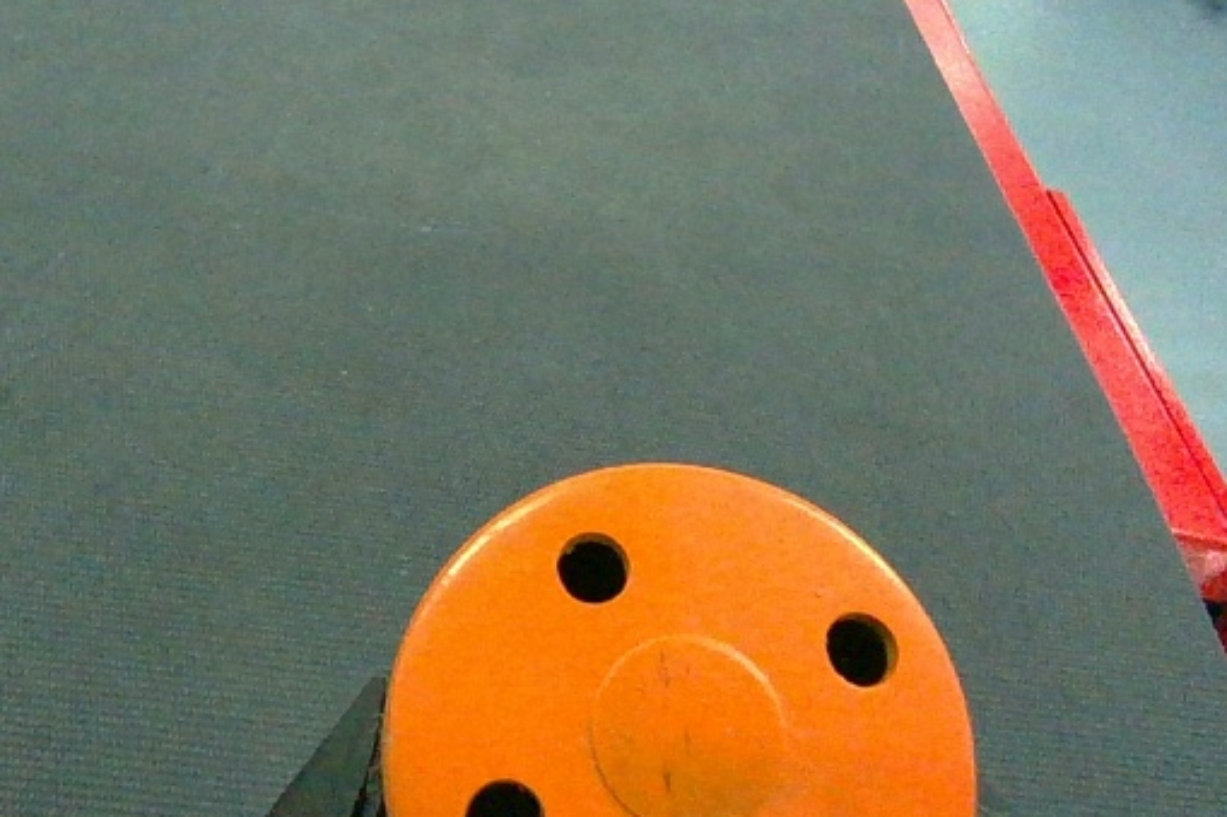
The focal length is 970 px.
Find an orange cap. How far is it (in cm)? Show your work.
Location: (678, 736)
Edges: (384, 737), (969, 733)
Apparent size = sqrt((969 - 384)**2 + (737 - 733)**2) = 585 px
Physical size ~ 4.4 cm
Distance = focal length * physical size / apparent size = 970 * 4.4 / 585 = 7.3 cm
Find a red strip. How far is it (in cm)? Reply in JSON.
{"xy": [1088, 312], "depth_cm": 42.0}
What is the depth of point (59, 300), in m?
0.31
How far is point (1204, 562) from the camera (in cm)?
33.5
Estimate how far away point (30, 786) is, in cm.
21.9
